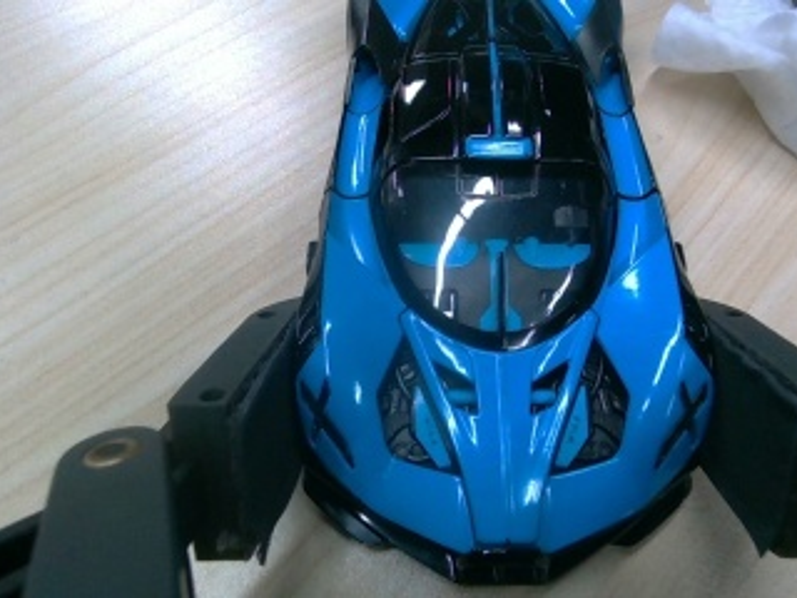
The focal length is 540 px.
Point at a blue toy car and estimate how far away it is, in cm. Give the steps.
Pixel: (504, 362)
Edges: (307, 291), (691, 291)
Size in pixels = 691 - 307 = 384 px
True size ≈ 5.8 cm
Distance = focal length × true size / size in pixels = 540 × 5.8 / 384 = 8.2 cm
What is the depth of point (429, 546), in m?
0.071
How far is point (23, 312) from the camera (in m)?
0.115
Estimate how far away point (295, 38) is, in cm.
16.3
